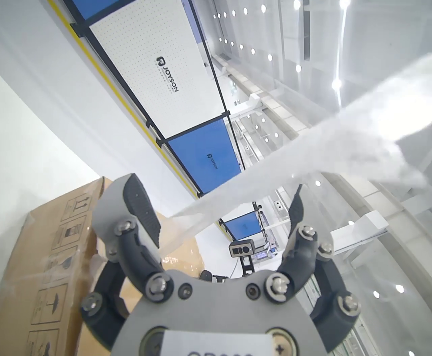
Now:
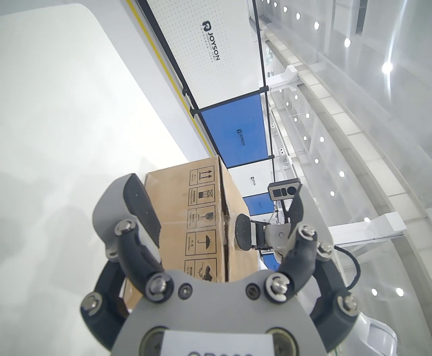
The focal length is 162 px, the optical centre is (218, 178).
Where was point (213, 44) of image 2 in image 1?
[170, 77]
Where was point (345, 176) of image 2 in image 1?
[321, 185]
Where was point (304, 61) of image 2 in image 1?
[265, 89]
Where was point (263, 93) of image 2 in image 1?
[227, 118]
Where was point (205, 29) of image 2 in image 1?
[159, 64]
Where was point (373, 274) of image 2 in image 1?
[370, 277]
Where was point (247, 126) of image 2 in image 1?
[216, 150]
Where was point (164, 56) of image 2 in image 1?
[123, 92]
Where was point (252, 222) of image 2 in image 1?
hidden
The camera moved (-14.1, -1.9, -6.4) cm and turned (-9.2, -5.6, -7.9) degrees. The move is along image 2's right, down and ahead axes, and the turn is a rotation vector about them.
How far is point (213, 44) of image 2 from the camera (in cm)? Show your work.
Same point in image 1: (170, 77)
Lens distortion: too large to triangulate
Depth by eye: about 171.6 cm
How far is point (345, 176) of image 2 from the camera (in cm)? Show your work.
Same point in image 1: (321, 185)
Lens distortion: small
Corrected for the turn = (321, 185) rotated by (9.2, 5.6, 7.9) degrees = (344, 175)
Parallax in x = 344 - 345 = -1 px, too small to triangulate
Depth by eye: about 522.5 cm
